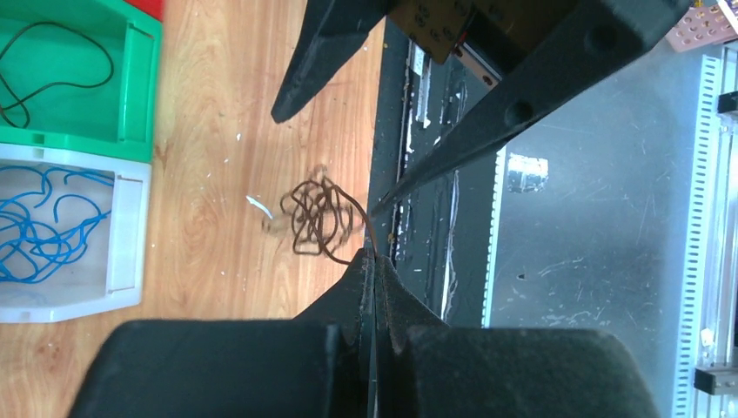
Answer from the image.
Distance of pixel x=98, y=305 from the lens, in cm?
Around 28.6 cm

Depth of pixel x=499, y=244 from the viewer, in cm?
Around 45.8 cm

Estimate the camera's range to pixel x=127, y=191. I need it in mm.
Around 304 mm

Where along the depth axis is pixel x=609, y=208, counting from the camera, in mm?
Around 513 mm

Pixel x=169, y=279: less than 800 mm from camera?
Yes

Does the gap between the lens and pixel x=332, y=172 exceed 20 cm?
Yes

